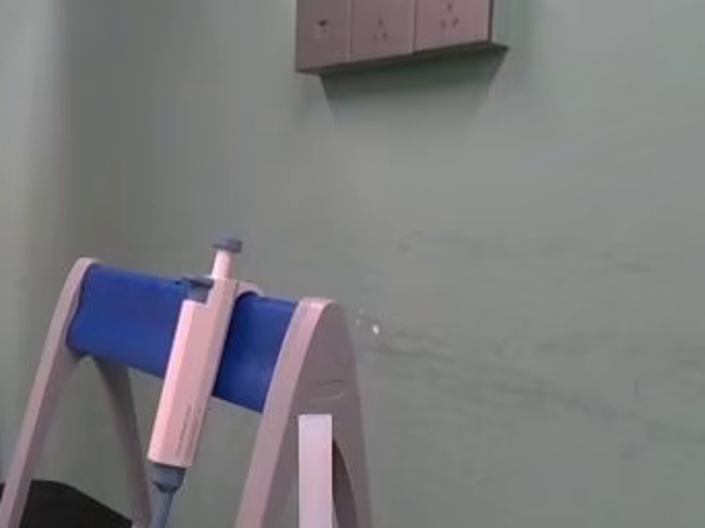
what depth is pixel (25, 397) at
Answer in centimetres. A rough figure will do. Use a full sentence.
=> The range from the camera to pixel (25, 397) is 153 centimetres.
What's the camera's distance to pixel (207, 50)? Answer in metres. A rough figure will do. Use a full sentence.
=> The z-distance from the camera to pixel (207, 50) is 1.12 metres.
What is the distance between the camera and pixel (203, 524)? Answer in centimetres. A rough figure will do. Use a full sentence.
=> Pixel (203, 524) lies at roughly 113 centimetres from the camera.
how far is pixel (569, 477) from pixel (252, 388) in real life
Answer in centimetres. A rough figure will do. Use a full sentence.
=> Going straight from pixel (252, 388) to pixel (569, 477) covers 40 centimetres.
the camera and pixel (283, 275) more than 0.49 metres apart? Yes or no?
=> yes
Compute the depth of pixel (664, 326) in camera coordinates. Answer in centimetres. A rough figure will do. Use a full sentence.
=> The camera sees pixel (664, 326) at a depth of 71 centimetres.
